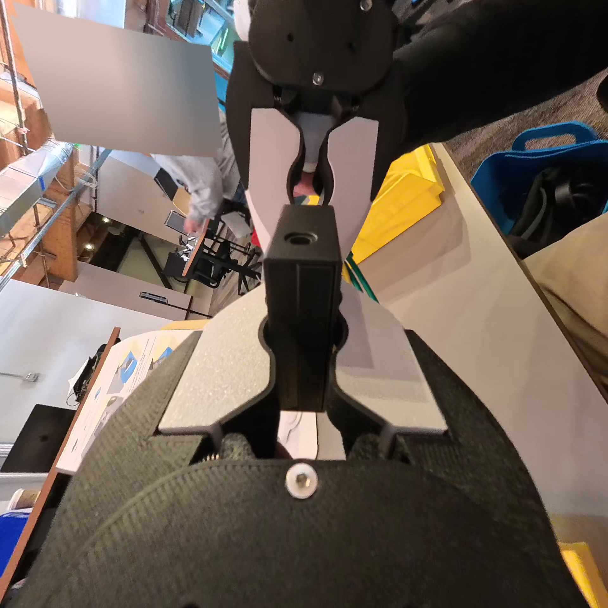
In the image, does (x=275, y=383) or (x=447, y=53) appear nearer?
(x=275, y=383)

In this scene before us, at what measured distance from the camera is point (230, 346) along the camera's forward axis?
0.280 ft

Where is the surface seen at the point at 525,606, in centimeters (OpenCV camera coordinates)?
(3.1, 4.3, 3.6)

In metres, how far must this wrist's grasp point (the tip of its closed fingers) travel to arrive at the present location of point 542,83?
0.285

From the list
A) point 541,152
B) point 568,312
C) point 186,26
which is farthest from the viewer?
point 186,26

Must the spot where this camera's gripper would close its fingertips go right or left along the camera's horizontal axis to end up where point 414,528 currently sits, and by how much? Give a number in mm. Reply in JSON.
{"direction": "right", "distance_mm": 18}

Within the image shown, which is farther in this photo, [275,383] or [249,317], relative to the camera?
[249,317]

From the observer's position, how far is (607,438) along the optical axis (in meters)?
0.213

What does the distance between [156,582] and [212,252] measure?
3994 mm

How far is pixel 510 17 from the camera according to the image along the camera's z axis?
7.72 inches

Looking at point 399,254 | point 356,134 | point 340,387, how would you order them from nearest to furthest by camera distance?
point 340,387
point 356,134
point 399,254

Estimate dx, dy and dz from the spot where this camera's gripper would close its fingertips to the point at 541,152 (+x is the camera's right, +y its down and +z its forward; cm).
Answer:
(66.2, -41.3, 56.9)

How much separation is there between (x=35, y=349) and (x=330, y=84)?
523.2 cm

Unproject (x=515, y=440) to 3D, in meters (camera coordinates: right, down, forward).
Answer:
(0.216, 0.139, 0.260)

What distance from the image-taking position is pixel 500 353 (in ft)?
0.965

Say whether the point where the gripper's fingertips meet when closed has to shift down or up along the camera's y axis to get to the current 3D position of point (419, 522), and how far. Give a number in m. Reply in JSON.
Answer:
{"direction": "down", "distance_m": 0.048}

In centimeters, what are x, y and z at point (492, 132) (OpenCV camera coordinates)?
(87.0, -79.3, 117.9)

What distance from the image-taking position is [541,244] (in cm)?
73.4

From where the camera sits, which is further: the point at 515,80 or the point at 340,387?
the point at 515,80

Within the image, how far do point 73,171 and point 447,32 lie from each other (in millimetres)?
6229

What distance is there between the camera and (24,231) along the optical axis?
4.203 m

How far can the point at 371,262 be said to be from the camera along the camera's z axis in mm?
529

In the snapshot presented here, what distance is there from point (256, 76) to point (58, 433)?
2.046 m

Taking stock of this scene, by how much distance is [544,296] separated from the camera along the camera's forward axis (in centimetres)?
28.7

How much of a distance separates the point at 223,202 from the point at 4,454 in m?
3.889

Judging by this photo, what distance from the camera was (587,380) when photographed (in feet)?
0.761

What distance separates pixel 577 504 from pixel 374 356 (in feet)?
0.954
